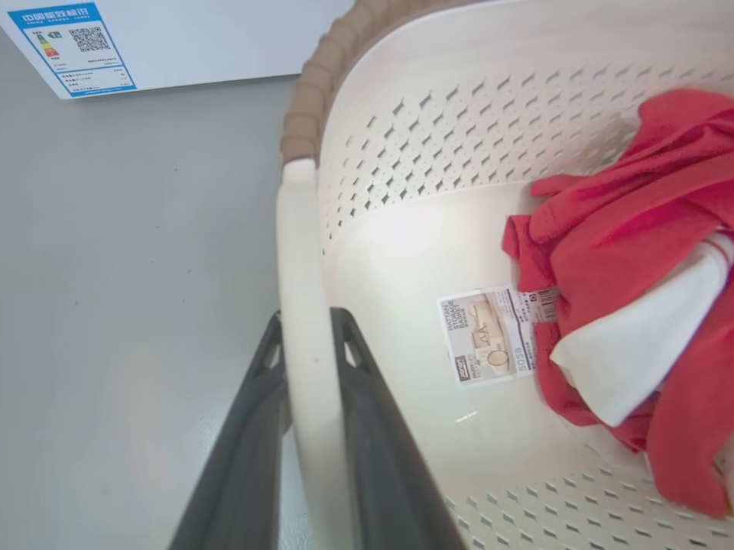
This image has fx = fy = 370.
Locate a paper label with one point.
(488,335)
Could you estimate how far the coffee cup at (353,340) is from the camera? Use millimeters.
No coffee cup in view, so I can't say.
